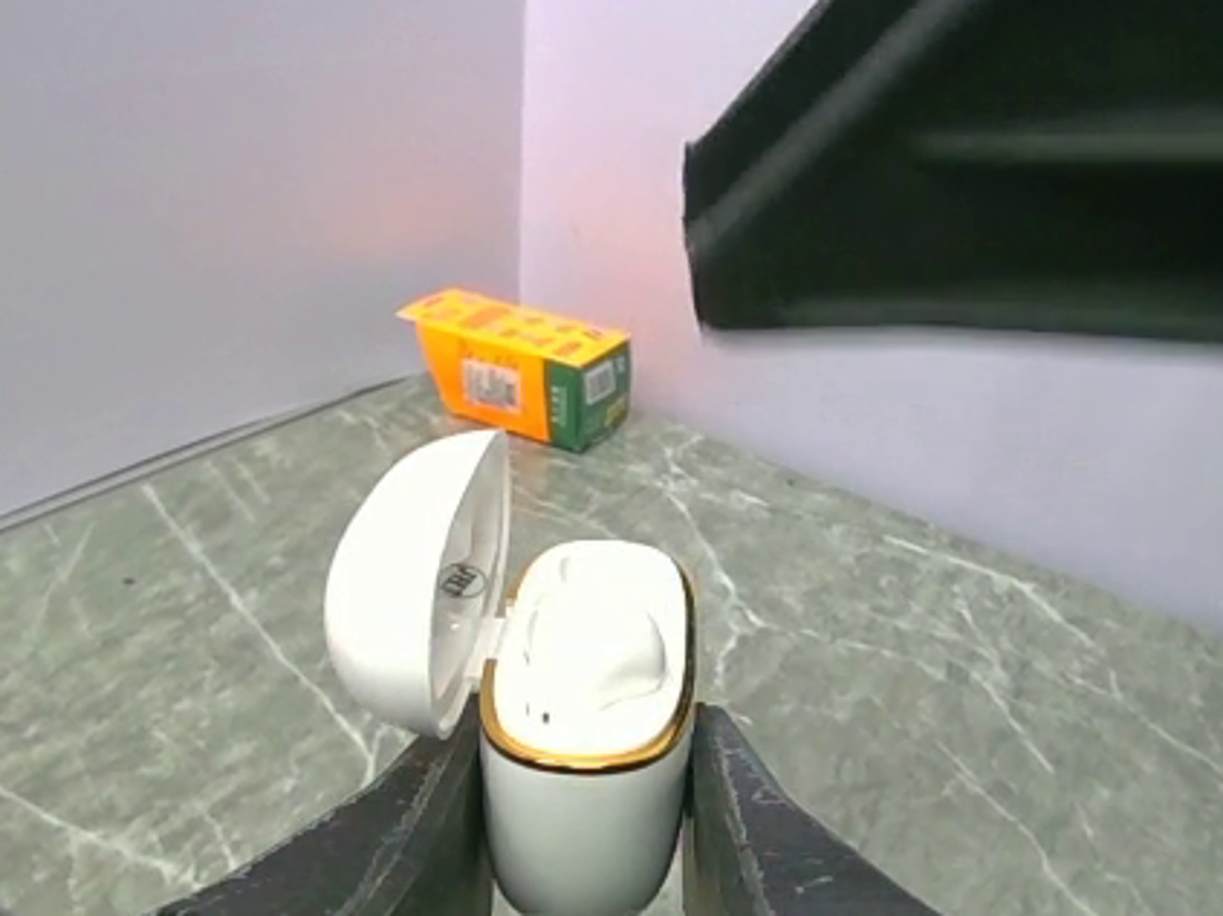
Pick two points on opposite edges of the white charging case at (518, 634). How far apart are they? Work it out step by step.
True span ~ 5.2 cm
Edges: (393, 470), (675, 839)
Span in the image = sqrt((675 - 393)**2 + (839 - 470)**2) = 464 px
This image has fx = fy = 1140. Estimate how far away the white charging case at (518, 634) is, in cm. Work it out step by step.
Distance = focal length * true span / span in the image = 1140 * 5.2 / 464 = 12.8 cm
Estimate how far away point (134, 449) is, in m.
0.76
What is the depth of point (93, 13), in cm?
63.1
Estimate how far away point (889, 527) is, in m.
0.76
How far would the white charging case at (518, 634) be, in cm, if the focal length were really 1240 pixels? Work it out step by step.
Distance = focal length * true span / span in the image = 1240 * 5.2 / 464 = 13.9 cm
